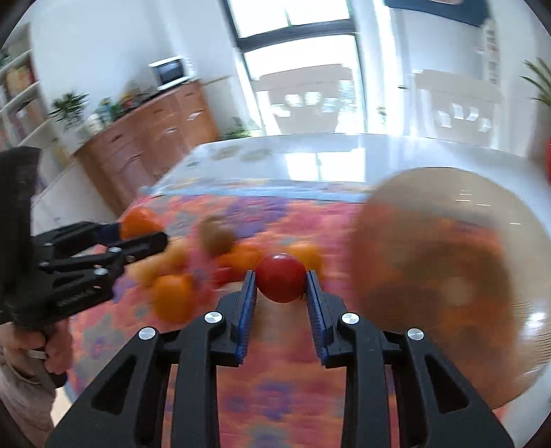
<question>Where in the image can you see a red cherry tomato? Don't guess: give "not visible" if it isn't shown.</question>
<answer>(x=281, y=282)</answer>
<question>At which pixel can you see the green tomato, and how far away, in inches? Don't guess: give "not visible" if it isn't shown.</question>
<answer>not visible</answer>
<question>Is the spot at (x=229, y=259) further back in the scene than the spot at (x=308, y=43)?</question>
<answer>no</answer>
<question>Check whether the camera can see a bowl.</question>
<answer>yes</answer>
